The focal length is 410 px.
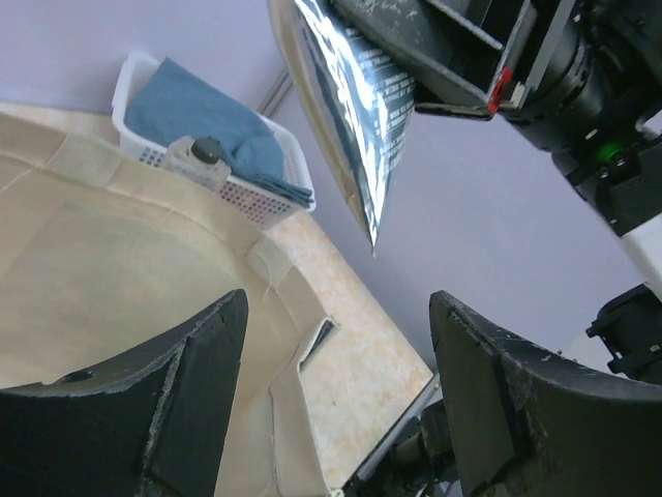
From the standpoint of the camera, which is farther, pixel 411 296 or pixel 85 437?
pixel 411 296

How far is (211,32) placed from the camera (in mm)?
742

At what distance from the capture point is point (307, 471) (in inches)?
8.16

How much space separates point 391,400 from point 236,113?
0.58 metres

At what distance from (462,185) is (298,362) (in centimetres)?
63.4

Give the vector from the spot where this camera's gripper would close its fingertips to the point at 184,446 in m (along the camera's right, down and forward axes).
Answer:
(-0.036, 0.026, -0.058)

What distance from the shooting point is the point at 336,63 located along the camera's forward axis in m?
0.14

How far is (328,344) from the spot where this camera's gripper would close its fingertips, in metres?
0.55

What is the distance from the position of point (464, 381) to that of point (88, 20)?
0.73m

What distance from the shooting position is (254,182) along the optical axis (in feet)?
2.08

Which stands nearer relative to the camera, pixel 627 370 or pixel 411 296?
pixel 627 370

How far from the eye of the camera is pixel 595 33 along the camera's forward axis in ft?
0.72

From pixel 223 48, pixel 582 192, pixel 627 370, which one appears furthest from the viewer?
pixel 223 48

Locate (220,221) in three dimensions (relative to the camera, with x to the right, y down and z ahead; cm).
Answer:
(-10.0, -2.5, 35.1)

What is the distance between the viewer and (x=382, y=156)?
0.16m

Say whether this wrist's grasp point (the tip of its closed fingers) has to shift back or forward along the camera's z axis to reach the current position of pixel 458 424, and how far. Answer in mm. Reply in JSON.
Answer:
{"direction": "back", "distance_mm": 34}

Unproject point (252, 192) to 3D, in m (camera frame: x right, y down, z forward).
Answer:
(-0.133, -0.091, 0.647)

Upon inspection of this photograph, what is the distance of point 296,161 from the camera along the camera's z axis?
32.34 inches

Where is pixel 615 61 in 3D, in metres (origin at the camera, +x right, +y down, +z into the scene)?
(0.157, -0.105, 0.224)

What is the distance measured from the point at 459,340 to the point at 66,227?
296mm

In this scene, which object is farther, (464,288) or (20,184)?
(464,288)

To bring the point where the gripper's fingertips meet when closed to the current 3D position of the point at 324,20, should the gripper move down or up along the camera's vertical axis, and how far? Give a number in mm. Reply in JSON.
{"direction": "up", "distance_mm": 97}

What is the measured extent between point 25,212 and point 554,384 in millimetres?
318

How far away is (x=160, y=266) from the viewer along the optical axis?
1.158ft

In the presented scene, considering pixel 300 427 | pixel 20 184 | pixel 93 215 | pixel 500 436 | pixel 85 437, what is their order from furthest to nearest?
pixel 93 215 > pixel 20 184 > pixel 300 427 > pixel 500 436 > pixel 85 437

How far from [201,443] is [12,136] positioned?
220mm

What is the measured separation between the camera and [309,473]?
20.7cm
